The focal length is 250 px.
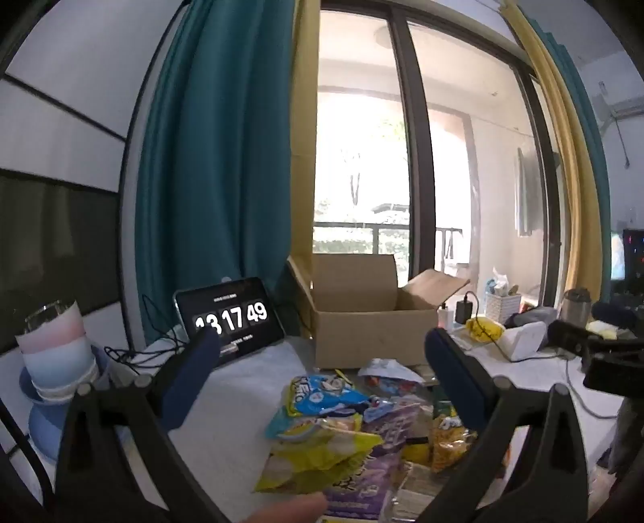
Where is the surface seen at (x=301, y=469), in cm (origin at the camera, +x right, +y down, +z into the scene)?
(-1.6, 18.4, 15.8)

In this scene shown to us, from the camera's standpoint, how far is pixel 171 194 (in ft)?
1.733

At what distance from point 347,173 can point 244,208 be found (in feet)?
1.388

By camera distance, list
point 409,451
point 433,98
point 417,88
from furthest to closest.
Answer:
point 433,98 → point 417,88 → point 409,451

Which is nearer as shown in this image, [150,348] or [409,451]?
[409,451]

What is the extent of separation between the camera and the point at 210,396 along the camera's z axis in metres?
0.353

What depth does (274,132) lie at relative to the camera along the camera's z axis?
20.83 inches

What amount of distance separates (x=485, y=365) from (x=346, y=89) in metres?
0.961

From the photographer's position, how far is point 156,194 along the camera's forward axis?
19.52 inches

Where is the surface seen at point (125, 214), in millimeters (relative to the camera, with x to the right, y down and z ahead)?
(-462, -110, 447)

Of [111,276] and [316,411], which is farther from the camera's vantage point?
[111,276]

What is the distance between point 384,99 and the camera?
0.759 metres

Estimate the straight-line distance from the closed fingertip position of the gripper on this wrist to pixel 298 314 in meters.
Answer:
0.586

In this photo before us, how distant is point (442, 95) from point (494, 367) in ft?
5.104

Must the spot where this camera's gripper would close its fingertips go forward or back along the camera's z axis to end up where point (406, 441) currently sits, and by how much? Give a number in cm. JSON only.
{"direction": "forward", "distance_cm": 10.8}

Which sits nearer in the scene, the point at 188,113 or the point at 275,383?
the point at 275,383

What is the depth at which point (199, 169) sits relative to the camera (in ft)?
1.715

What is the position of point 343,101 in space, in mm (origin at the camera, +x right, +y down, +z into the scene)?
(85, -573, 756)

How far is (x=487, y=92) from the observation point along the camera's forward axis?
50.74 inches

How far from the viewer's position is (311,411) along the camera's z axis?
287mm

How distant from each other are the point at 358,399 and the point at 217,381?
0.895 ft

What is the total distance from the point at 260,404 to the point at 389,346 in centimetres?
26.6

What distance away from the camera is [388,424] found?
270 mm

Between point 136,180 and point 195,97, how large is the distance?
258 mm

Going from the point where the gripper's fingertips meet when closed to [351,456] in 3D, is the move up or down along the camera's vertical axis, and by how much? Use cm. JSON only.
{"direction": "down", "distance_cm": 13.7}

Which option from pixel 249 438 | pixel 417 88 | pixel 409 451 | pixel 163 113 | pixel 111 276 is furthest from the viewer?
pixel 417 88

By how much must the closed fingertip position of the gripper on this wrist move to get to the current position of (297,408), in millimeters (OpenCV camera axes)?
(-30, 166, 160)
